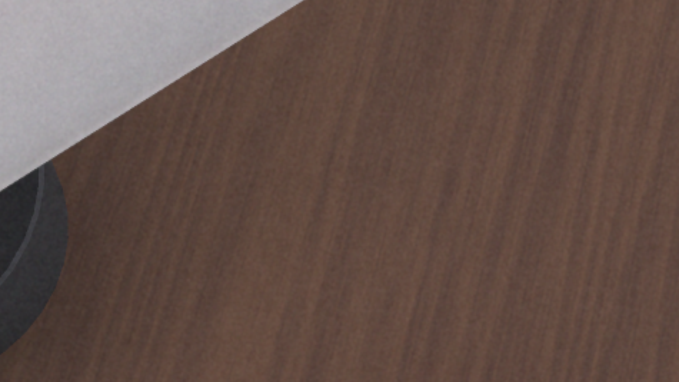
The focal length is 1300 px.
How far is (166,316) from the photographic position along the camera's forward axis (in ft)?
2.708

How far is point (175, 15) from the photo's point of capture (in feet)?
1.058

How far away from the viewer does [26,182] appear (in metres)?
0.842

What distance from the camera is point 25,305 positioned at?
0.777 metres

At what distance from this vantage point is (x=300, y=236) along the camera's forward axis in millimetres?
846

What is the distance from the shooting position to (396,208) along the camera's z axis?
2.805 feet

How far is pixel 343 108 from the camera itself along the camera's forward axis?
874mm
